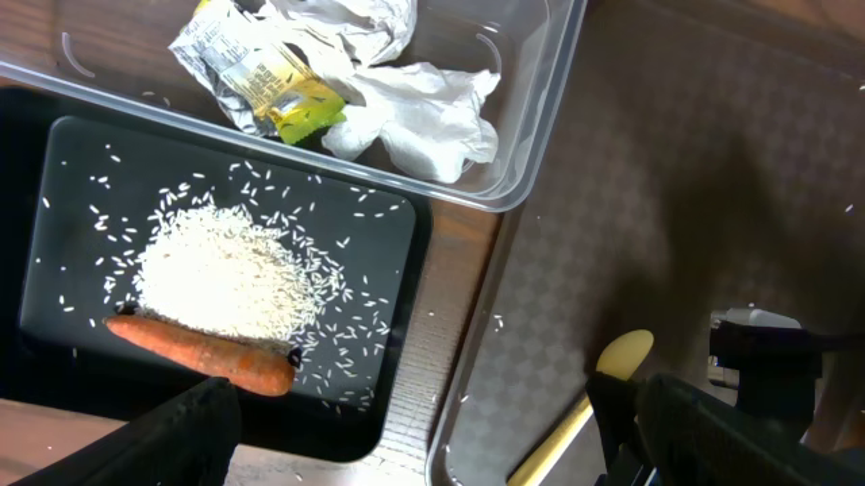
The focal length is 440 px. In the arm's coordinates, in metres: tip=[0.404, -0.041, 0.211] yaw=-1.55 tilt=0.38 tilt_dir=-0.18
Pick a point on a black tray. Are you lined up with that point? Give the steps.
Black tray: pixel (73, 370)
Going straight down, the gripper lands at: (409, 266)
Error right in the image: about -0.235 m
Error up in the image: about -0.074 m
Image right, in the arm's axes = (cos(yaw), sin(yaw)) = (cos(-1.55), sin(-1.55)) = (0.021, -1.000)
Image up, in the arm's axes = (-sin(yaw), cos(yaw)) = (1.000, 0.021)
Move = error right * image right + error up * image up = -0.235 * (0.021, -1.000) + (-0.074) * (1.000, 0.021) = (-0.079, 0.233) m
New position = tip + move = (0.404, -0.041) + (-0.079, 0.233) = (0.325, 0.192) m
Distance to move = sqrt((-0.079)^2 + 0.233^2) = 0.246 m
Lined up (within 0.02 m)? 0.246 >= 0.02, so no
